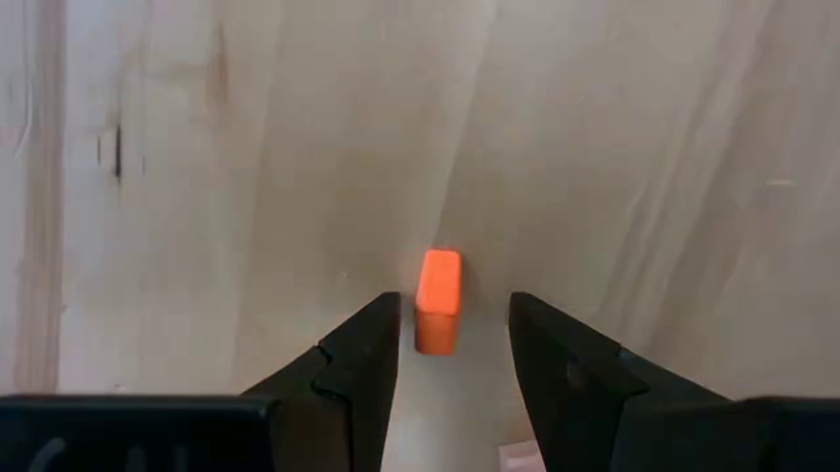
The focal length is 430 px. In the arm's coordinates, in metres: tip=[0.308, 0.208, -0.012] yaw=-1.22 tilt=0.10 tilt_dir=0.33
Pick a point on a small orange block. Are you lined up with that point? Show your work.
Small orange block: at (437, 300)
Where the gripper would land: (462, 313)
Gap right in the picture ≈ -0.006 m
Gap up in the picture ≈ 0.007 m
Picture right, in the arm's axes = (cos(yaw), sin(yaw)) = (cos(-1.22), sin(-1.22)) = (0.344, -0.939)
Picture up, in the arm's axes = (-sin(yaw), cos(yaw)) = (0.939, 0.344)
Move = gap right × picture right + gap up × picture up = -0.006 × (0.344, -0.939) + 0.007 × (0.939, 0.344) = (0.005, 0.008) m
Goal = tip + move = (0.308, 0.208) + (0.005, 0.008) = (0.313, 0.216) m
Distance to move = √(0.005² + 0.008²) = 0.009 m
Lined up (within 0.02 m)? 0.009 < 0.02, so yes
